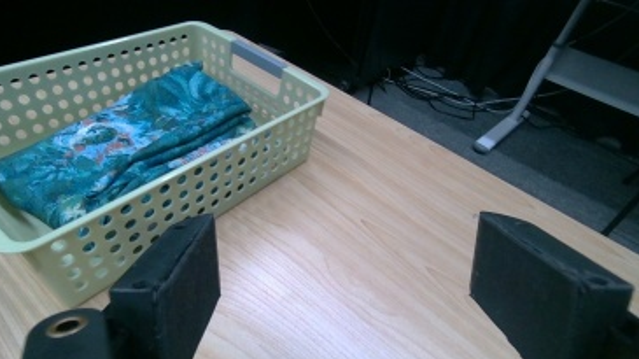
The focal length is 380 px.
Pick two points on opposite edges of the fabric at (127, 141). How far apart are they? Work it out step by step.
Physical size ≈ 21.0 cm
Edges: (10, 200), (229, 91)
Size in pixels = √((229 - 10)² + (200 - 91)²) = 245 px
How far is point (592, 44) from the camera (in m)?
1.603
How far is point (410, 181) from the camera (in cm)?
42.7
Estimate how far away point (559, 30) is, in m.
1.715
